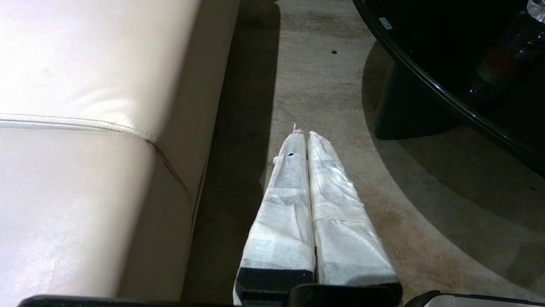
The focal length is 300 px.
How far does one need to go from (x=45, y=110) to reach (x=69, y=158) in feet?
0.27

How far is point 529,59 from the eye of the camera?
42.5 cm

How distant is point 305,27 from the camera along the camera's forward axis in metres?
1.07

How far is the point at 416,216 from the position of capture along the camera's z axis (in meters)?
0.73

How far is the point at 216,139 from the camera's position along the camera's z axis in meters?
0.84

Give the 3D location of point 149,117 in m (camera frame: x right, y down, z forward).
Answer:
(-0.149, -0.044, 0.362)

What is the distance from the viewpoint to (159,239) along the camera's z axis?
37.1 cm

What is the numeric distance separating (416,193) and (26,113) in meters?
0.80

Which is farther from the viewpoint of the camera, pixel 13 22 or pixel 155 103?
pixel 13 22

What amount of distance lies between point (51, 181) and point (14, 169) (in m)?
0.05

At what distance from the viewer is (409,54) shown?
1.303 feet

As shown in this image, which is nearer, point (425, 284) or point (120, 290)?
point (120, 290)

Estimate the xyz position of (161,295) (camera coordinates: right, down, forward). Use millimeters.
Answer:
(-148, 190, 394)

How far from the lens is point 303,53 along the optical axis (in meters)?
1.01

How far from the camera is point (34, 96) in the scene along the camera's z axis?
36.3 centimetres

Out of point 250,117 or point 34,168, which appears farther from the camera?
point 250,117

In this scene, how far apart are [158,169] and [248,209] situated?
40.6 centimetres
